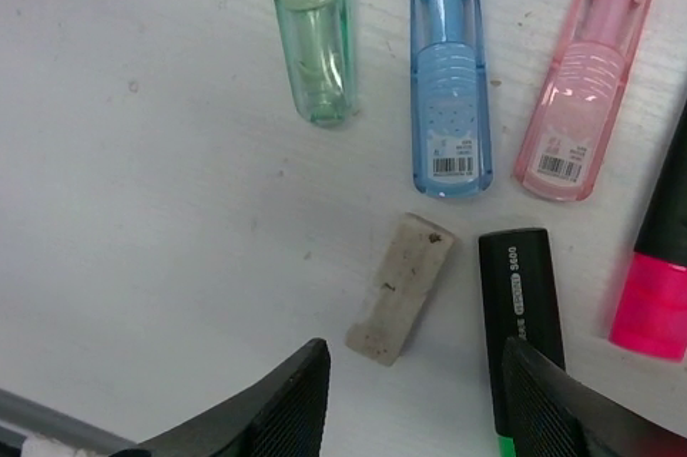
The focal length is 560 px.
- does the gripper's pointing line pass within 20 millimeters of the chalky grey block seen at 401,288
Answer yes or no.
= no
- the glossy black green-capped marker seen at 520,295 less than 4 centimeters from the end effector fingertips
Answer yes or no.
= no
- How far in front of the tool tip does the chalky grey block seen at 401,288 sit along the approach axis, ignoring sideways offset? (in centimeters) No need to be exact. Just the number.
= 4
